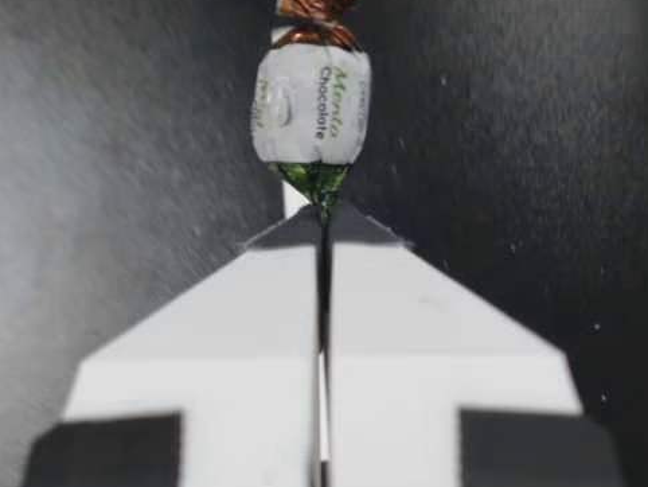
Q1. I'd like the distance from the camera to pixel [549, 66]. (Unit: centimeters) Tell me briefly.
A1. From the lens, pixel [549, 66] is about 30.1 centimeters away.

Q2. Where along the depth axis is pixel [568, 117], counting from the camera, in centimeters? Tell me briefly.
A2. The camera sees pixel [568, 117] at a depth of 29.8 centimeters.

Q3. Please tell me the depth of pixel [214, 69] as seen from the camera. (Unit: centimeters) Use a full sentence.
A3. The estimated depth of pixel [214, 69] from the camera is 30.4 centimeters.

Q4. How far apart, point to point, are pixel [549, 66] and pixel [214, 69], in centimeters? Use a full sentence.
A4. The direct distance between pixel [549, 66] and pixel [214, 69] works out to 11.8 centimeters.

Q5. In this picture, how far from the camera is pixel [616, 117], in centimeters? Tell me briefly.
A5. The depth at pixel [616, 117] is 29.8 centimeters.

